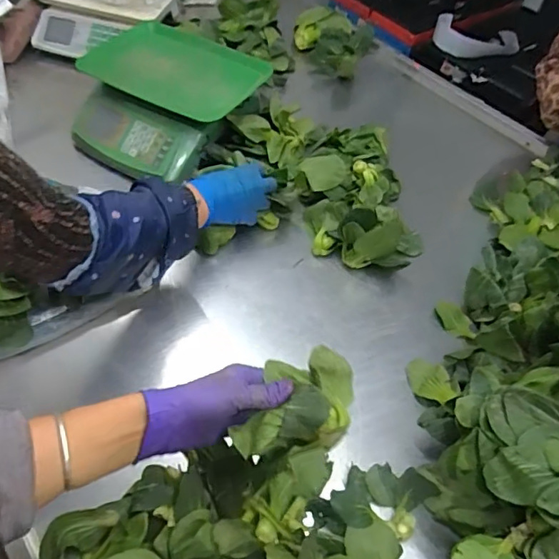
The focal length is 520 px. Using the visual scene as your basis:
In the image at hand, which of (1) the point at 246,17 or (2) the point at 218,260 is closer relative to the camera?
(2) the point at 218,260

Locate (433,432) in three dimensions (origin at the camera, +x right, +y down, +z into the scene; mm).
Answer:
(177, 176, 601)

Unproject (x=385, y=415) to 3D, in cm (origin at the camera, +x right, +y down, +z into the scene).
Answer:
(13.1, 16.8, 64.4)

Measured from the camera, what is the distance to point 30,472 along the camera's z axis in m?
0.38

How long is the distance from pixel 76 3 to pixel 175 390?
90.8 cm

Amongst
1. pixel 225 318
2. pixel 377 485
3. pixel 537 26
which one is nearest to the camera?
pixel 377 485

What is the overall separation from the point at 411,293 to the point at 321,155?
0.27 m

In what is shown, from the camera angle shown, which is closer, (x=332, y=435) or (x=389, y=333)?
(x=332, y=435)

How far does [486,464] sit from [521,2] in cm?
187.3

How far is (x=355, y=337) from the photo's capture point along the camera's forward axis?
28.24 inches

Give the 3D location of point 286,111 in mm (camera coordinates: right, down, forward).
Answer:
(13, -301, 929)

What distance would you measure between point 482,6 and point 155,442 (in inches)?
72.25

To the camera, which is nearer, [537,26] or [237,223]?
[237,223]

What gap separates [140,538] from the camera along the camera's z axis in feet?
1.62

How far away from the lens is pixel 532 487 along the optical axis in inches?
17.06

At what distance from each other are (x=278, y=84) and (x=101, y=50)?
1.171 feet

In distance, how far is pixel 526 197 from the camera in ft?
2.96

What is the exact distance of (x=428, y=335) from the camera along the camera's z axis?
0.73 metres

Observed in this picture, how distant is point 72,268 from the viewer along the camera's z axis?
51.2cm

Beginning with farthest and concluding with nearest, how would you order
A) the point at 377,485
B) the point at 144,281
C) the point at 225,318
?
the point at 225,318 > the point at 144,281 > the point at 377,485

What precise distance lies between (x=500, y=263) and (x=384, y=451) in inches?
12.22

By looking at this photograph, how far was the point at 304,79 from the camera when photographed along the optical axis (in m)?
1.18

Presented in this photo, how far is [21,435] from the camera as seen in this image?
0.38m
